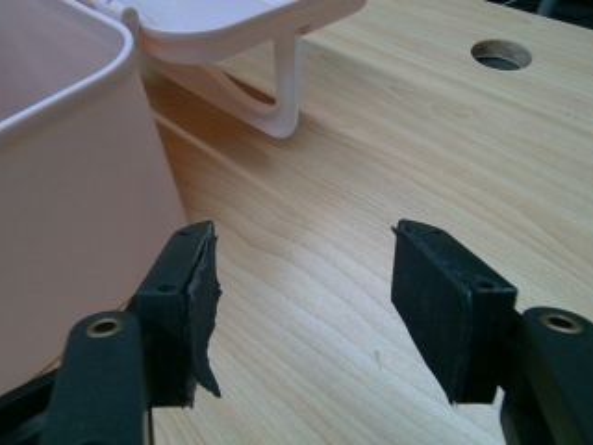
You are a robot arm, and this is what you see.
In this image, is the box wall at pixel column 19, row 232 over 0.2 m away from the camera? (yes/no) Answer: no
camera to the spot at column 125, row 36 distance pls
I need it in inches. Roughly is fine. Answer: Close to 6 in.
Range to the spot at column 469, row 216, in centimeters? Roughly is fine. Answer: I'd say 26 cm.
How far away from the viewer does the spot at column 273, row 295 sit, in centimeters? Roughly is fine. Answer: About 22 cm from the camera.
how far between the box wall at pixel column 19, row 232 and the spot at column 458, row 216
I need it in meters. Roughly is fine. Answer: Roughly 0.23 m in a straight line.
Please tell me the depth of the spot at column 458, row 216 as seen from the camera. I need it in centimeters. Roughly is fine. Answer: About 26 cm.
